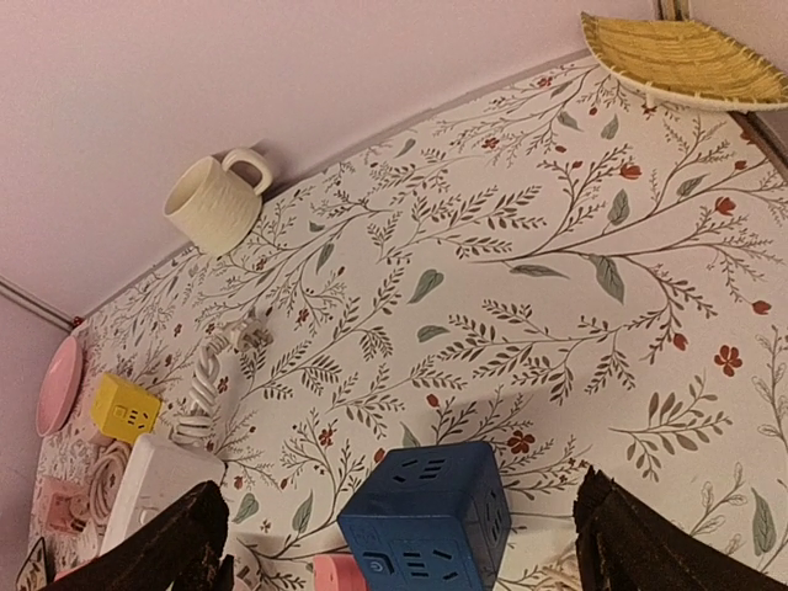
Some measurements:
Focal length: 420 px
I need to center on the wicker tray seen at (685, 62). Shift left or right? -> Right.
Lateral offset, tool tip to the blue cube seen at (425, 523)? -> 1.0 centimetres to the right.
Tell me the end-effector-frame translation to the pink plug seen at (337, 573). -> 3.2 centimetres to the left, 12.6 centimetres down, 4.4 centimetres forward.
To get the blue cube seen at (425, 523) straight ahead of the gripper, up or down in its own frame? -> Down.
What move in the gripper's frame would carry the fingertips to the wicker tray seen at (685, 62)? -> 25.6 centimetres to the right, 15.7 centimetres up, 26.9 centimetres forward.
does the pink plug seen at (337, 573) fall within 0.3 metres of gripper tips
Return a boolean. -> True
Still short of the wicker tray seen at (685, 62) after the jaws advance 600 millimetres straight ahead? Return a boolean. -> False
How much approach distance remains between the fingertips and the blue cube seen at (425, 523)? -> Approximately 3.2 centimetres.
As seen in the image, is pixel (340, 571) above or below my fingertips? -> Below.
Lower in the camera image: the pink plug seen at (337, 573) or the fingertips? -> The pink plug seen at (337, 573).
